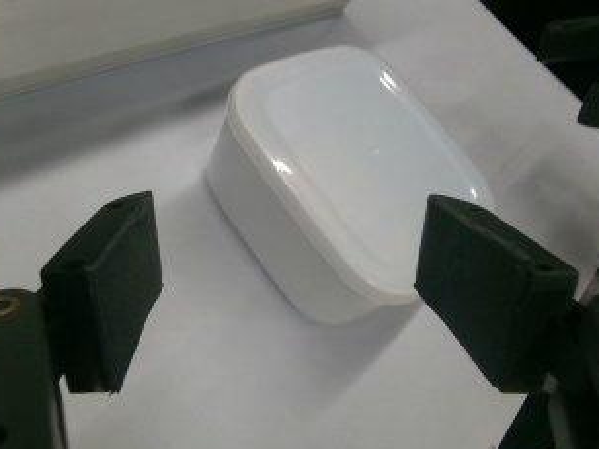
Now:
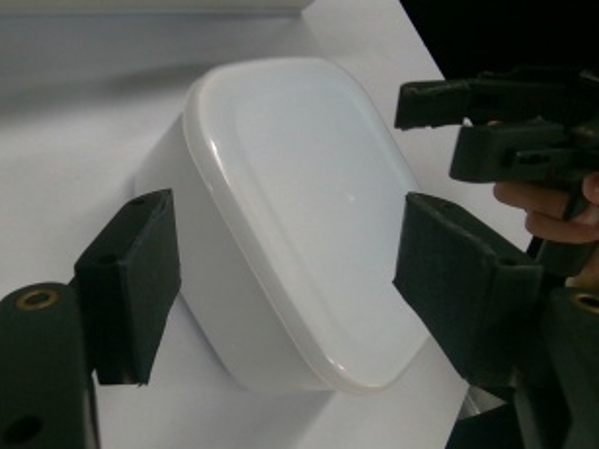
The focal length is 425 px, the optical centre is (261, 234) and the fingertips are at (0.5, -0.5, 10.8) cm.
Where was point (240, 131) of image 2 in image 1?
[273, 115]
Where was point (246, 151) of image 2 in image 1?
[279, 129]
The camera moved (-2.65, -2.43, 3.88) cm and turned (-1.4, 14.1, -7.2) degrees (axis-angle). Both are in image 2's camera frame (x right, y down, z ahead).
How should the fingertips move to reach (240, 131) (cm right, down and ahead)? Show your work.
Same point in image 1: (273, 115)
Lens distortion: small
Without the rotation = (273, 115) rotated by (1.4, -14.1, 7.2) degrees = (183, 97)
Parallax in x = 183 - 240 = -57 px
Pixels from centre = 183 - 261 = -78 px
Depth = (focal length * move right - pixels from centre * move ahead) / parallax = (425 * (-2.65) - (-78) * 3.88) / (-57) = (-1126.25 - (-302.64)) / (-57) = -823.61 / (-57) = 14.4 cm
Right of the camera = (x - centre x) * depth / focal length = (240 - 261) * 14.4 / 425 = -0.7 cm
Down from the camera = (y - centre y) * depth / focal length = (131 - 234) * 14.4 / 425 = -3.5 cm
Offset = (right, down, depth) - fingertips = (-0.7, -3.5, 14.4) - (0.5, -0.5, 10.8) = (-1.2, -3.0, 3.6) cm
Between the fingers? no
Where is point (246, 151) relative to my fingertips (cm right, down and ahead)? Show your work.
Same point in image 1: (279, 129)
Lens distortion: small
Without the rotation = (279, 129) rotated by (1.4, -14.1, 7.2) degrees = (187, 113)
Parallax in x = 187 - 246 = -59 px
Pixels from centre = 187 - 261 = -74 px
Depth = (focal length * move right - pixels from centre * move ahead) / parallax = (425 * (-2.65) - (-74) * 3.88) / (-59) = (-1126.25 - (-287.12)) / (-59) = -839.13 / (-59) = 14.2 cm
Right of the camera = (x - centre x) * depth / focal length = (246 - 261) * 14.2 / 425 = -0.5 cm
Down from the camera = (y - centre y) * depth / focal length = (151 - 234) * 14.2 / 425 = -2.8 cm
Offset = (right, down, depth) - fingertips = (-0.5, -2.8, 14.2) - (0.5, -0.5, 10.8) = (-1.0, -2.3, 3.4) cm
Between the fingers? no
